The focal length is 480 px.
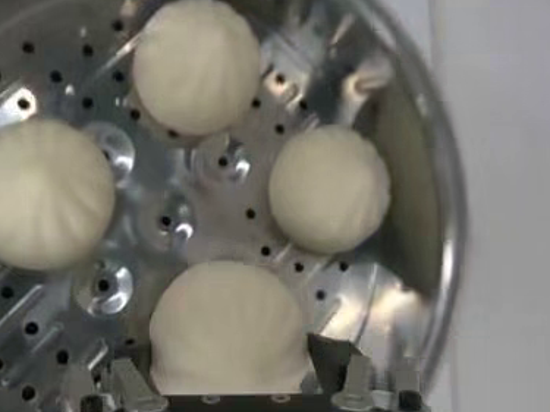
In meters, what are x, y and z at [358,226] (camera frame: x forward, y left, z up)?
(0.283, -0.046, -0.012)

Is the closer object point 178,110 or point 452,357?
point 178,110

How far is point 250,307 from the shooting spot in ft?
0.751

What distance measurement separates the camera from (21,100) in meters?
0.259

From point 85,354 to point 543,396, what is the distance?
0.443m

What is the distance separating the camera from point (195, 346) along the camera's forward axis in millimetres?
220

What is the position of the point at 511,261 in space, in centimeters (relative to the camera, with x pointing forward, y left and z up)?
(52.3, -23.8, -5.8)

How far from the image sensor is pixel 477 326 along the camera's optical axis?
0.499m

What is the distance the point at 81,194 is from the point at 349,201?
0.474 ft

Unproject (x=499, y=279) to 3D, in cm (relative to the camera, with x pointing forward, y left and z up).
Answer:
(51.5, -22.4, -7.5)

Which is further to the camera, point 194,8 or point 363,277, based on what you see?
point 363,277

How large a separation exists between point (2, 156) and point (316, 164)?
16.4cm

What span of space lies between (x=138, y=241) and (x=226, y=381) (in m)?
0.098

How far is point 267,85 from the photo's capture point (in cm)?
31.2

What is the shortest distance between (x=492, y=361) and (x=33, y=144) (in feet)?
1.520

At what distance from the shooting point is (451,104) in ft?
1.745

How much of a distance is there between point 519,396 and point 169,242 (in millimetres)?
396

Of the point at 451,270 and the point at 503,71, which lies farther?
the point at 503,71

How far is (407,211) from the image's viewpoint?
294mm

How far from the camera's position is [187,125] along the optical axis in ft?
0.906

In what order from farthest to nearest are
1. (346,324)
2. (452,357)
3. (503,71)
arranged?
(503,71) → (452,357) → (346,324)

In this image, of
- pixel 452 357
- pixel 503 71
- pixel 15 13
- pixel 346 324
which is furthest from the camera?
pixel 503 71

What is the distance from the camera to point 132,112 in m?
0.283
